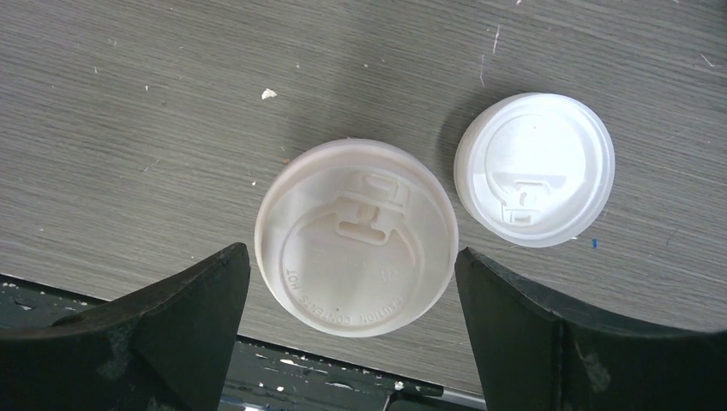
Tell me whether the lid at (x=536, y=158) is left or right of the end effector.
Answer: right
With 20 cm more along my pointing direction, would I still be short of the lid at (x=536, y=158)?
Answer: no
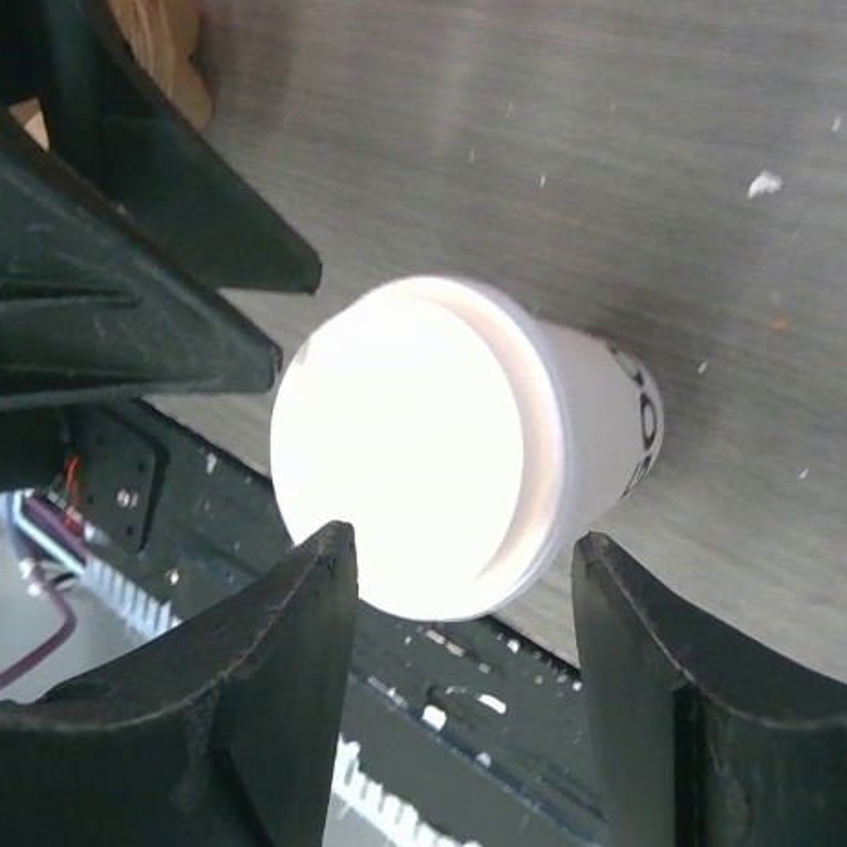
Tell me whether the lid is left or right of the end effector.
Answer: left
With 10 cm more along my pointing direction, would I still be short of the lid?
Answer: no
